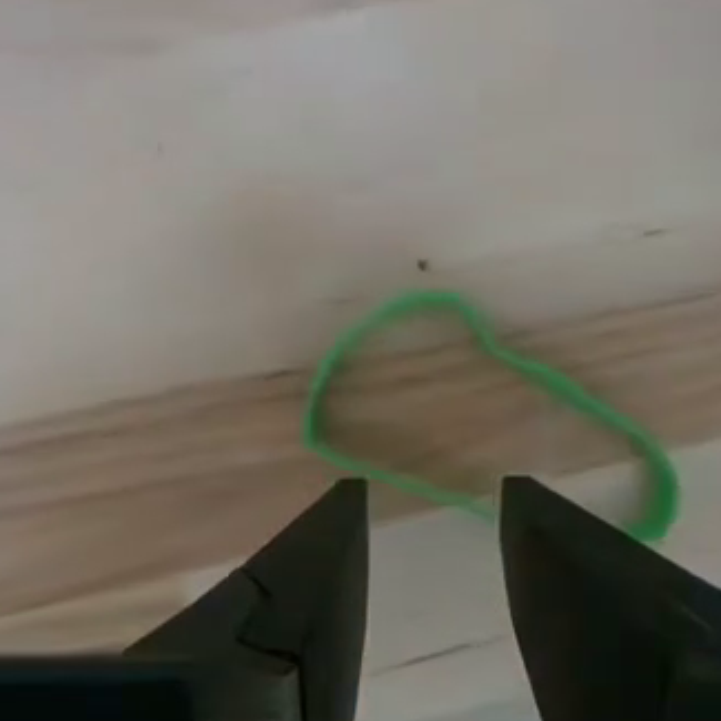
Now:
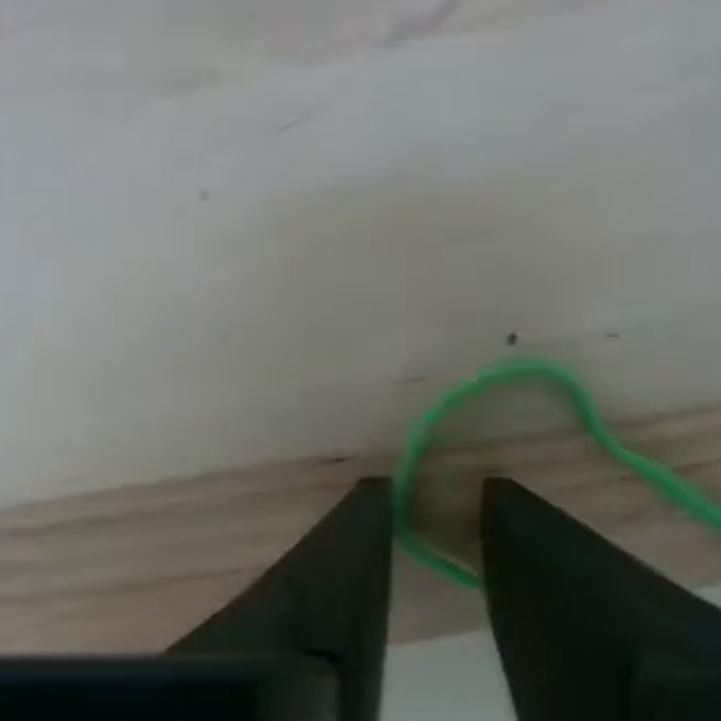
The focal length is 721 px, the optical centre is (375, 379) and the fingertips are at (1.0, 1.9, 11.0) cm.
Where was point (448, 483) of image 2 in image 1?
[364, 392]
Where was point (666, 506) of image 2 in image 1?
[554, 403]
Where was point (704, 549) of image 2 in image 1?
[584, 437]
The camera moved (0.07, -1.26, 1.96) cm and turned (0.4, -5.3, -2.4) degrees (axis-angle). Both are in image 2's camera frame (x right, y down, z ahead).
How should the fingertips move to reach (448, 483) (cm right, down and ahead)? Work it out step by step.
Same point in image 1: (364, 392)
Lens distortion: small
Without the rotation = (364, 392) rotated by (-0.4, 5.3, 2.4) degrees = (430, 398)
Disparity in y = 398 − 483 = -85 px
Pixels from centre = 398 − 379 = 19 px
Depth = (focal length × move down − pixels from centre × move ahead) ÷ disparity = (721 × (-1.26) − 19 × 1.96) ÷ (-85) = (-908.46 − 37.24) ÷ (-85) = -945.7 ÷ (-85) = 11.1 cm
Right of the camera = (x − centre x) × depth ÷ focal length = (448 − 375) × 11.1 ÷ 721 = 1.1 cm
Down from the camera = (y − centre y) × depth ÷ focal length = (483 − 379) × 11.1 ÷ 721 = 1.6 cm
Offset = (right, down, depth) − fingertips = (1.1, 1.6, 11.1) − (1.0, 1.9, 11.0) = (0.1, -0.3, 0.1) cm
Between the fingers? yes
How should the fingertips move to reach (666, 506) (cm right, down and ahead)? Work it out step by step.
Same point in image 1: (554, 403)
Lens distortion: small
Without the rotation = (554, 403) rotated by (-0.4, 5.3, 2.4) degrees = (625, 418)
Disparity in y = 418 − 506 = -88 px
Pixels from centre = 418 − 379 = 39 px
Depth = (focal length × move down − pixels from centre × move ahead) ÷ disparity = (721 × (-1.26) − 39 × 1.96) ÷ (-88) = (-908.46 − 76.44) ÷ (-88) = -984.9 ÷ (-88) = 11.2 cm
Right of the camera = (x − centre x) × depth ÷ focal length = (666 − 375) × 11.2 ÷ 721 = 4.5 cm
Down from the camera = (y − centre y) × depth ÷ focal length = (506 − 379) × 11.2 ÷ 721 = 2.0 cm
Offset = (right, down, depth) − fingertips = (4.5, 2.0, 11.2) − (1.0, 1.9, 11.0) = (3.5, 0.1, 0.2) cm
Between the fingers? maybe
